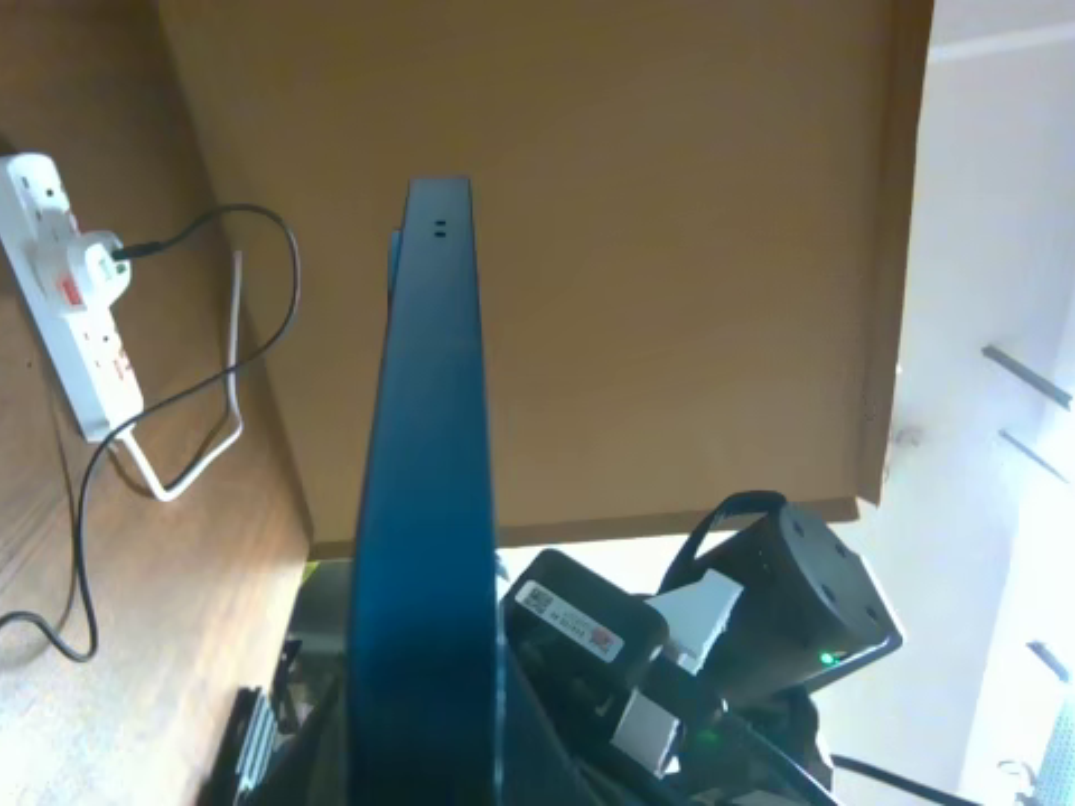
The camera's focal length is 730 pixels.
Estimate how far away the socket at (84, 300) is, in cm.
51.0
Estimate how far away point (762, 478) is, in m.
1.00
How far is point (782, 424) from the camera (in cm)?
96.1
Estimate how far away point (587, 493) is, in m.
1.03
